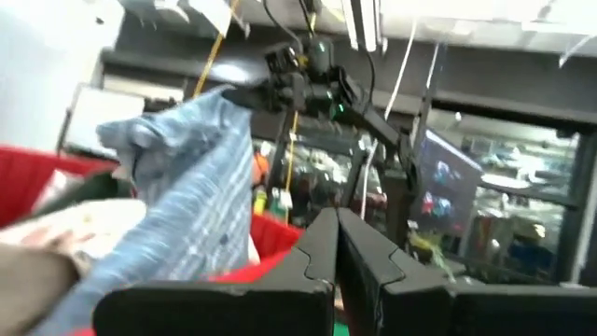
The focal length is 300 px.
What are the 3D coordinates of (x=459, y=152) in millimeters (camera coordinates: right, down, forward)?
(670, -79, 1272)

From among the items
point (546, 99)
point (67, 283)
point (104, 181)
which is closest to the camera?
point (67, 283)

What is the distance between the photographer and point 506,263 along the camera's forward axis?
3245 mm

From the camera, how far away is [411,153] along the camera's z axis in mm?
689

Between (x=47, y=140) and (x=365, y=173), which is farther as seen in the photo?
(x=47, y=140)

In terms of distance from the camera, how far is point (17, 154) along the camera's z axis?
1.421 ft

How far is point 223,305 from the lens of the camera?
1.41 inches

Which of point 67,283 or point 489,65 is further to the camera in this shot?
point 489,65

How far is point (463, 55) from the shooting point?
3509mm

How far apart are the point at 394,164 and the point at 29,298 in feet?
2.13

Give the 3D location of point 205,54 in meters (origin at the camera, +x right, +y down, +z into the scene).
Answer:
(-1.282, -1.567, 4.036)

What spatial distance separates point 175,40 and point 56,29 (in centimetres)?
139.1

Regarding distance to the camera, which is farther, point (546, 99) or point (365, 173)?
point (546, 99)

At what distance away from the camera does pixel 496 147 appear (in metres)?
3.44

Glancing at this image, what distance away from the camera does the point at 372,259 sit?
6.9 cm

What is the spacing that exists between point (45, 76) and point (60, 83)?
17.1 cm

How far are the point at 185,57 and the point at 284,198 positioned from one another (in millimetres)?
4013

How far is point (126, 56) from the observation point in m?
4.28

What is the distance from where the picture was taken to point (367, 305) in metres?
0.07

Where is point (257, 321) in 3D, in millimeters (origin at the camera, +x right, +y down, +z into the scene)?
(-5, 18, 36)

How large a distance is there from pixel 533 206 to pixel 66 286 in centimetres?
406.1

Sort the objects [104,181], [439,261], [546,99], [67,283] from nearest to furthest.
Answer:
[67,283]
[104,181]
[439,261]
[546,99]

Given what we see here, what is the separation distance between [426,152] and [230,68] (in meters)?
3.45
